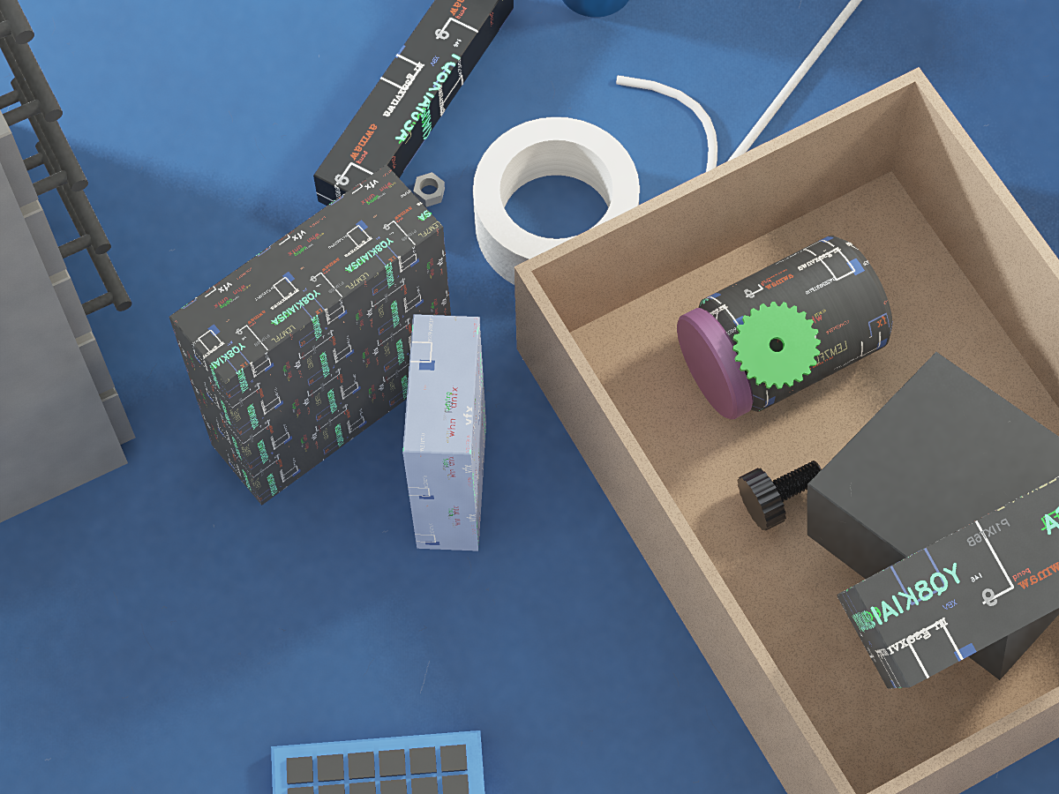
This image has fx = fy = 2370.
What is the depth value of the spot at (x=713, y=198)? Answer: 5.0 feet
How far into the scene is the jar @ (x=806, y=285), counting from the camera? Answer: 5.0 feet
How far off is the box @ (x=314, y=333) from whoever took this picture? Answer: 4.6 feet
